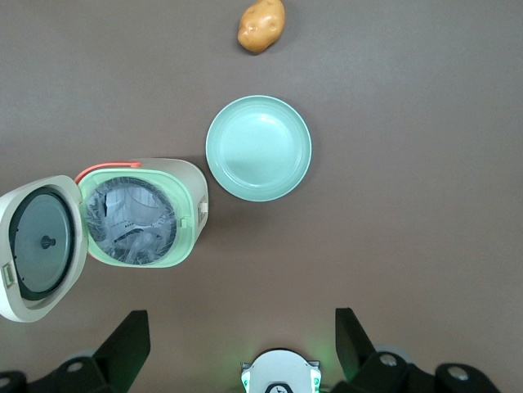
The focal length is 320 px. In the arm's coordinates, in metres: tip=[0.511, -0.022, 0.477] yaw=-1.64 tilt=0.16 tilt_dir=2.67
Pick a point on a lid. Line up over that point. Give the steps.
Lid: at (42, 237)
Spot straight below the gripper: (276, 157)
Gap right in the image ≈ -0.299 m
Gap up in the image ≈ -0.063 m
Image right, in the arm's axes = (cos(yaw), sin(yaw)) = (cos(-1.64), sin(-1.64)) = (-0.069, -0.998)
Image up, in the arm's axes = (-sin(yaw), cos(yaw)) = (0.998, -0.069)
Move = gap right × image right + gap up × image up = -0.299 × (-0.069, -0.998) + (-0.063) × (0.998, -0.069) = (-0.042, 0.303) m
New position = tip + move = (0.511, -0.022) + (-0.042, 0.303) = (0.469, 0.281) m
Distance to move = √((-0.042)² + 0.303²) = 0.306 m
Lined up before moving (within 0.02 m)? 0.306 ≥ 0.02, so no
